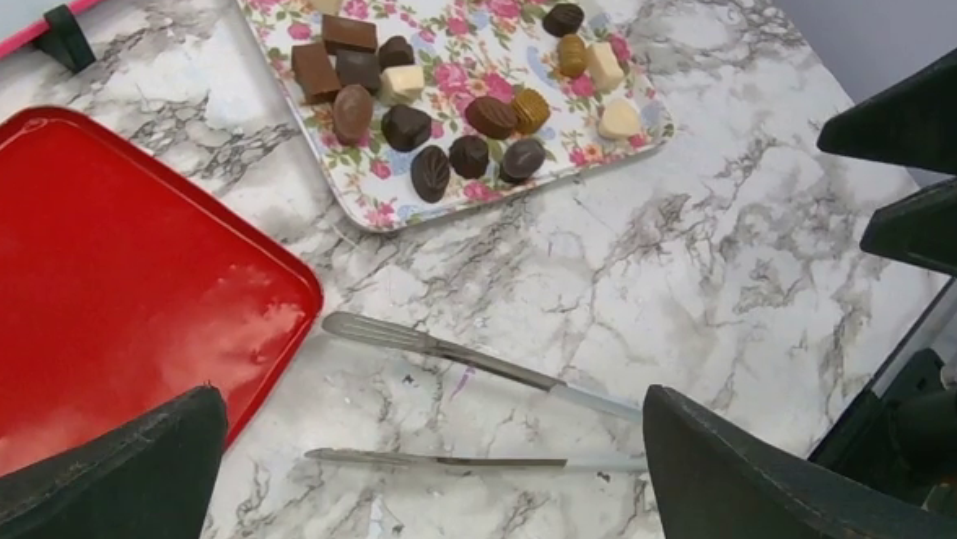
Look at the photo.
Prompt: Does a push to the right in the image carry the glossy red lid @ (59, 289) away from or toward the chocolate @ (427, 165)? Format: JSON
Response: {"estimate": "toward"}

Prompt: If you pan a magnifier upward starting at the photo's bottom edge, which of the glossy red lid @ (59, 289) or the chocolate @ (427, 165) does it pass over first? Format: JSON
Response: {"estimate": "the glossy red lid"}

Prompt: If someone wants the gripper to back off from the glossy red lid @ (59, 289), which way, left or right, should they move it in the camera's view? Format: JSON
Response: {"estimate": "right"}

